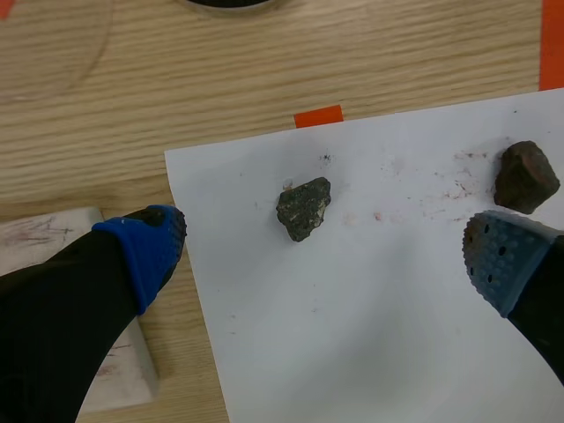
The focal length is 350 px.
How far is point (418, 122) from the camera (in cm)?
14.9
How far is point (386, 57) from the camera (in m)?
0.142
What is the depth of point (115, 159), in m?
0.152
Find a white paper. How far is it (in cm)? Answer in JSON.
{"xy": [359, 323], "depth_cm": 17.4}
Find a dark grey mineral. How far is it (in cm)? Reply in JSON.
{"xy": [302, 204], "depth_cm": 14.0}
